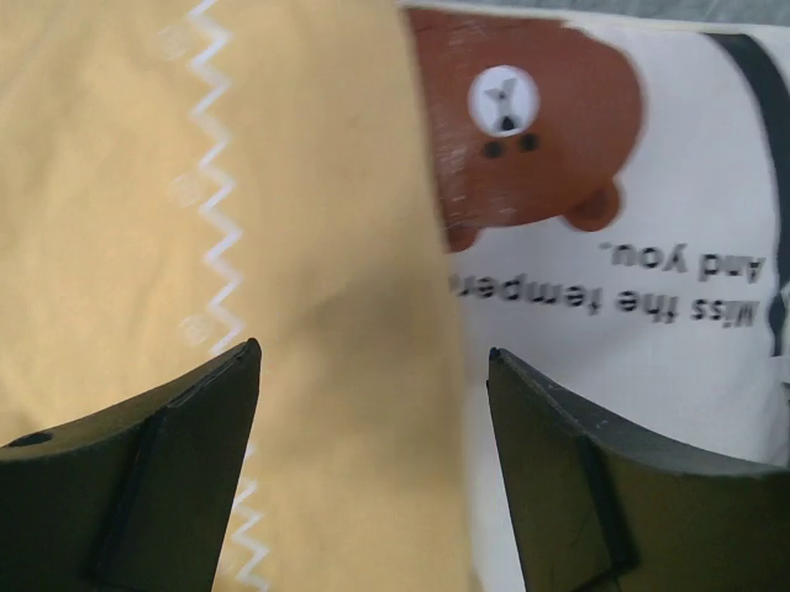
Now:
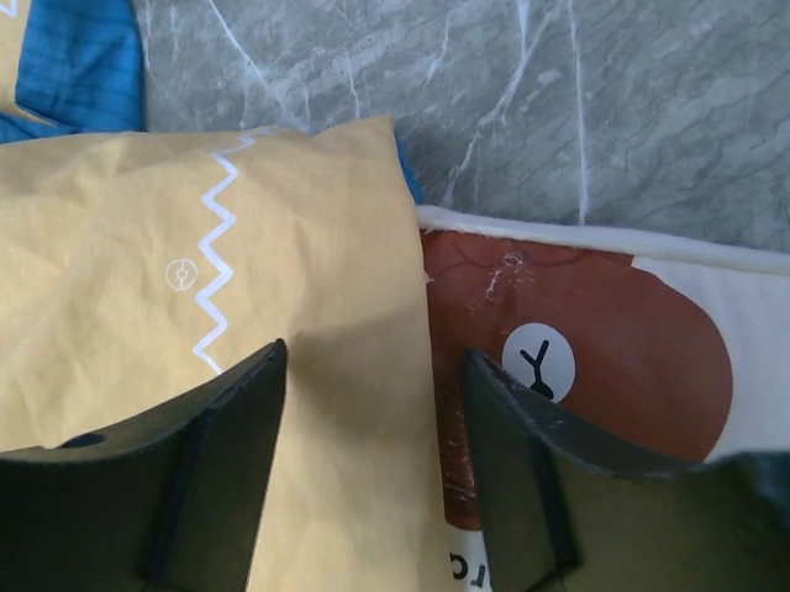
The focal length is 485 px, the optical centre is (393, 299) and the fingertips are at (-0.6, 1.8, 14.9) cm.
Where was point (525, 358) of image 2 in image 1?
[489, 96]
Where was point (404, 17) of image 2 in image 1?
out of view
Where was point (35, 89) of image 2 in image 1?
out of view
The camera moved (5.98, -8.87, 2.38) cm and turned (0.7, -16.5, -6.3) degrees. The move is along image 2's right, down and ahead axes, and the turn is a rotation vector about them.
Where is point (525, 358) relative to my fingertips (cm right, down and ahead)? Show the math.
Same point in image 1: (489, 96)
Lens distortion: small
Without the rotation = (489, 96) rotated by (-0.7, 16.5, 6.3) degrees = (672, 101)
Parallax in y = 101 − 358 = -257 px
Pixels from centre = 101 − 299 = -198 px
Depth = (focal length × move down − pixels from centre × move ahead) / parallax = (485 × (-8.87) − (-198) × 2.38) / (-257) = (-4301.95 − (-471.24)) / (-257) = -3830.71 / (-257) = 14.9 cm
Right of the camera = (x − centre x) × depth / focal length = (525 − 393) × 14.9 / 485 = 4.1 cm
Down from the camera = (y − centre y) × depth / focal length = (358 − 299) × 14.9 / 485 = 1.8 cm
Offset = (right, down, depth) − fingertips = (4.1, 1.8, 14.9) − (-0.6, 1.8, 14.9) = (4.7, 0.0, 0.0) cm
Would the fingertips close on that exact spot? maybe
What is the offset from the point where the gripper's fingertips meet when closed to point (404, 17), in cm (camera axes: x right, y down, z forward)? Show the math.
Same point in image 1: out of view, so can't triangulate
Estimated depth ≈ 21.3 cm
Right of the camera = (x − centre x) × depth / focal length = (404 − 393) × 21.3 / 485 = 0.5 cm
Down from the camera = (y − centre y) × depth / focal length = (17 − 299) × 21.3 / 485 = -12.4 cm
Offset = (right, down, depth) − fingertips = (0.5, -12.4, 21.3) − (-0.6, 1.8, 14.9) = (1.1, -14.2, 6.4) cm
Would the fingertips close on that exact spot? no
